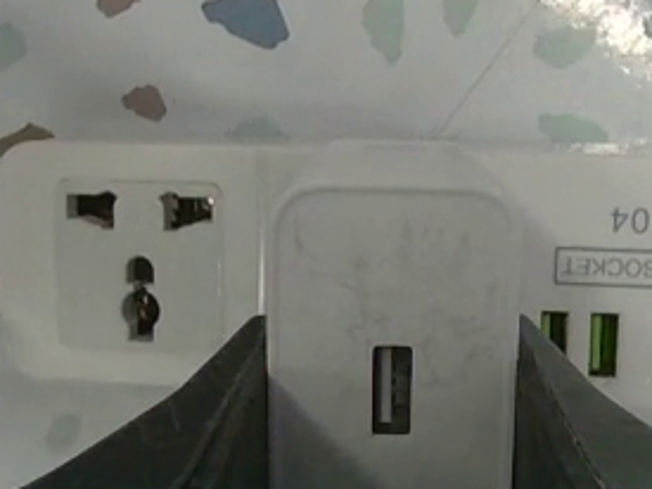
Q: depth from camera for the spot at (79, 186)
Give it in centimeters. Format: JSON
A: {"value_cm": 18.7}
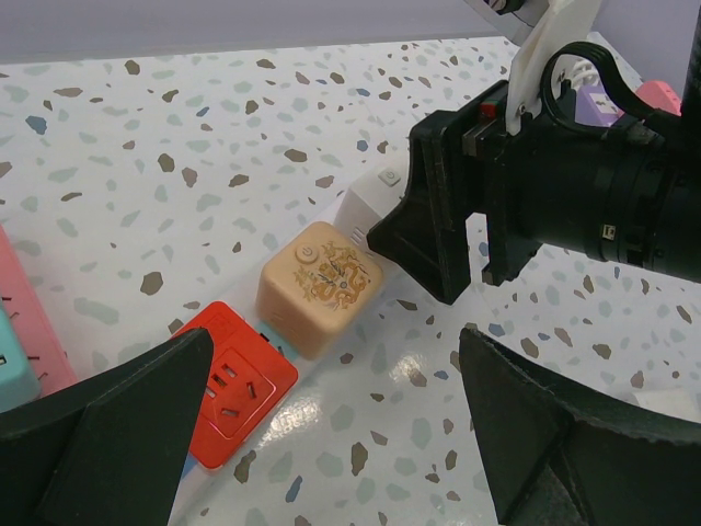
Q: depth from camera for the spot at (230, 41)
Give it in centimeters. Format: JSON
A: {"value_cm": 45.2}
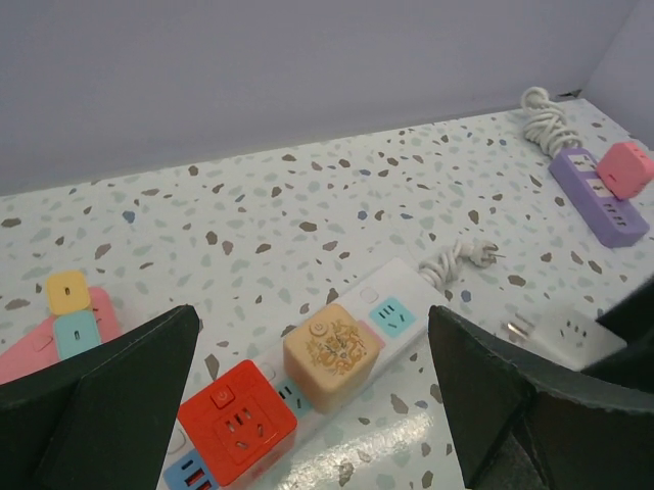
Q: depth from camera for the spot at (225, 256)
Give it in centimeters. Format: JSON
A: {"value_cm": 44.1}
